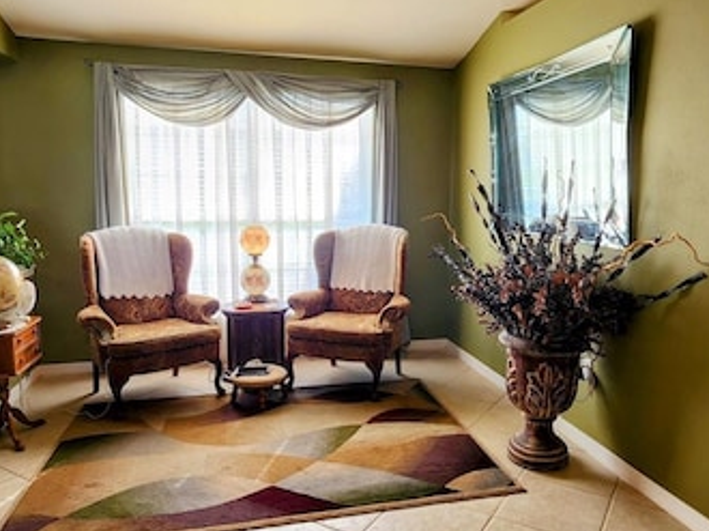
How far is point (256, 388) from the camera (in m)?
3.45
